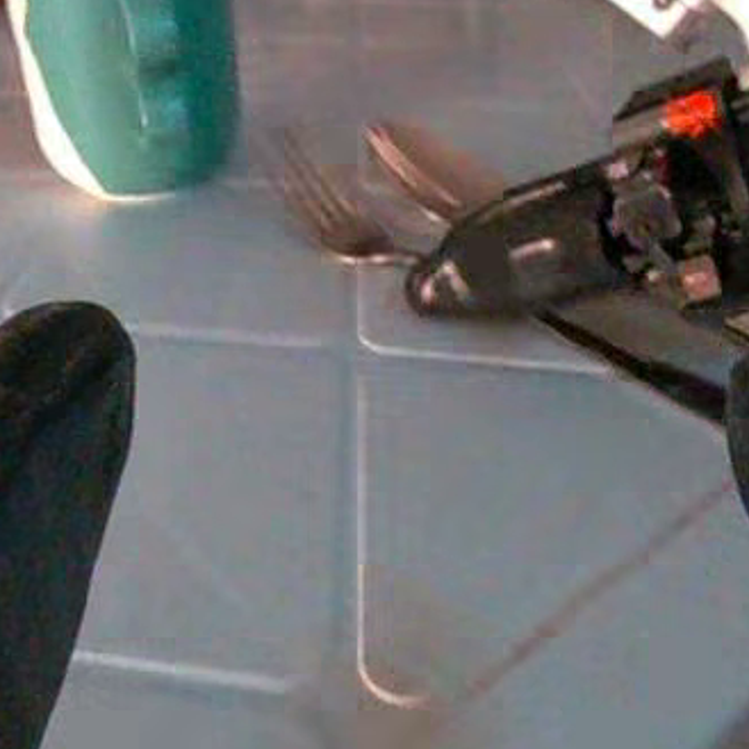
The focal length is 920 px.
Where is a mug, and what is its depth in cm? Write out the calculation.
Position in the image: (119, 46)
Opposite edges: (18, 54), (232, 40)
Apparent size = sqrt((232 - 18)^2 + (54 - 40)^2) = 214 px
True size ≈ 7.2 cm
Distance = focal length * true size / apparent size = 920 * 7.2 / 214 = 31.0 cm
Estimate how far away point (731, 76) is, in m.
0.21
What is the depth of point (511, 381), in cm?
23.5
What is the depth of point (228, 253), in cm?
30.0
